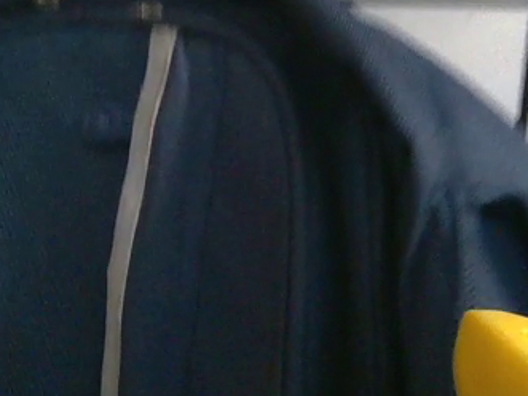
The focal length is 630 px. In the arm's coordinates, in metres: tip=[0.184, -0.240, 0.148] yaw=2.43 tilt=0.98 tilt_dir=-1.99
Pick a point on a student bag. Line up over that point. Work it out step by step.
Student bag: pixel (224, 205)
Going straight down, the gripper lands at: (342, 375)
Offset right in the picture ≈ -0.030 m
Offset up in the picture ≈ 0.049 m
Picture right, in the arm's axes = (cos(yaw), sin(yaw)) = (cos(2.43), sin(2.43)) = (-0.757, 0.653)
Picture up, in the arm's axes = (-sin(yaw), cos(yaw)) = (-0.653, -0.757)
Move = offset right * picture right + offset up * picture up = -0.030 * (-0.757, 0.653) + 0.049 * (-0.653, -0.757) = (-0.009, -0.057) m
New position = tip + move = (0.184, -0.240) + (-0.009, -0.057) = (0.175, -0.297) m
Distance to move = sqrt((-0.009)^2 + (-0.057)^2) = 0.058 m
Lined up already (within 0.02 m)? 0.058 >= 0.02, so no
